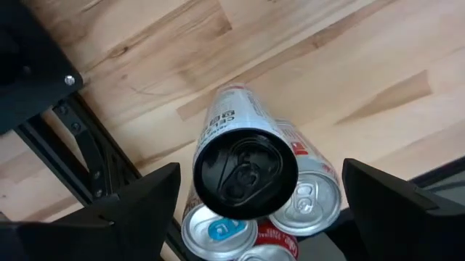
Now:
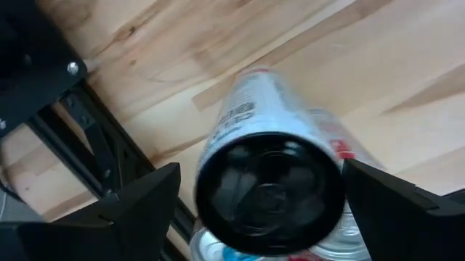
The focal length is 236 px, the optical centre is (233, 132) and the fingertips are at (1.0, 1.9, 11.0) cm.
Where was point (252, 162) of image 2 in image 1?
[235, 149]
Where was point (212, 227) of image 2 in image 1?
[204, 199]
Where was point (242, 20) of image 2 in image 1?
[221, 46]
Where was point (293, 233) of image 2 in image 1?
[263, 202]
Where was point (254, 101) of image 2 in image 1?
[234, 109]
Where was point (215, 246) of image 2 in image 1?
[202, 224]
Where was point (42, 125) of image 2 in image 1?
[31, 131]
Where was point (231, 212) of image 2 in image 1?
[219, 188]
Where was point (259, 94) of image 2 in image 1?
[238, 104]
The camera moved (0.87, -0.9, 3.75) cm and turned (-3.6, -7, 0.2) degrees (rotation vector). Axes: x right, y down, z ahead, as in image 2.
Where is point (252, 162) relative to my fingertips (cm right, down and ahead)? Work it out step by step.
In image 1: (235, 149)
Lens distortion: small
Without the rotation = (235, 149) rotated by (3.6, 7, -0.2) degrees = (264, 134)
Shift in y = 134 − 162 = -28 px
Pixels from centre = 134 − 132 = 2 px
Depth = (focal length × move down − pixels from centre × move ahead) ÷ shift = (236 × (-0.9) − 2 × 3.75) ÷ (-28) = (-212.4 − 7.5) ÷ (-28) = -219.9 ÷ (-28) = 7.9 cm
Right of the camera = (x − centre x) × depth ÷ focal length = (252 − 233) × 7.9 ÷ 236 = 0.6 cm
Down from the camera = (y − centre y) × depth ÷ focal length = (162 − 132) × 7.9 ÷ 236 = 1.0 cm
From the fingertips = (right, down, depth) − fingertips = (0.6, 1.0, 7.9) − (1.0, 1.9, 11.0) = (-0.4, -0.9, -3.1) cm
Is that point where the fingertips would close? no
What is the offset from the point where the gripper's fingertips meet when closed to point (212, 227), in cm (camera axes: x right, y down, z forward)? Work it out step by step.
In image 1: (204, 199)
Lens distortion: small
Without the rotation = (204, 199) rotated by (3.6, 7, -0.2) degrees = (233, 183)
Shift in y = 183 − 227 = -44 px
Pixels from centre = 183 − 132 = 51 px
Depth = (focal length × move down − pixels from centre × move ahead) ÷ shift = (236 × (-0.9) − 51 × 3.75) ÷ (-44) = (-212.4 − 191.25) ÷ (-44) = -403.65 ÷ (-44) = 9.2 cm
Right of the camera = (x − centre x) × depth ÷ focal length = (212 − 233) × 9.2 ÷ 236 = -0.8 cm
Down from the camera = (y − centre y) × depth ÷ focal length = (227 − 132) × 9.2 ÷ 236 = 3.7 cm
From the fingertips = (right, down, depth) − fingertips = (-0.8, 3.7, 9.2) − (1.0, 1.9, 11.0) = (-1.8, 1.8, -1.8) cm
Is that point where the fingertips would close? maybe
